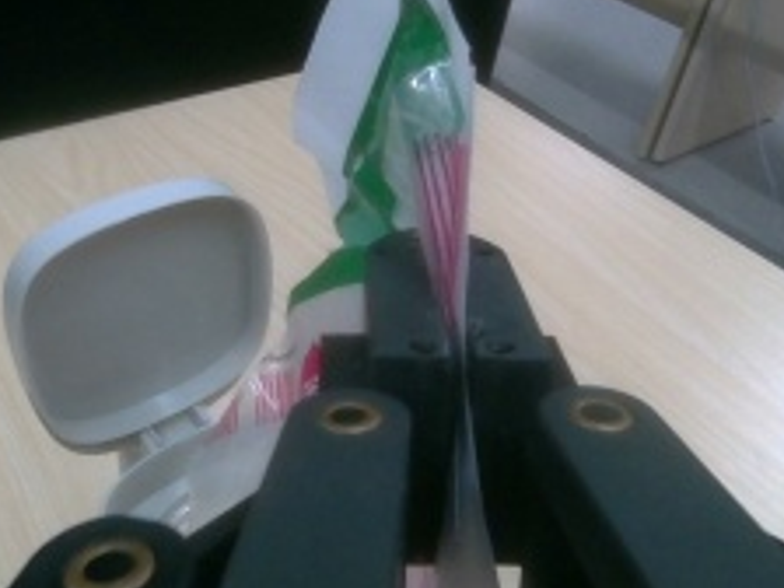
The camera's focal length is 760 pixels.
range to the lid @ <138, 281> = 8.0 inches
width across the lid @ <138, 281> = 2.9 inches
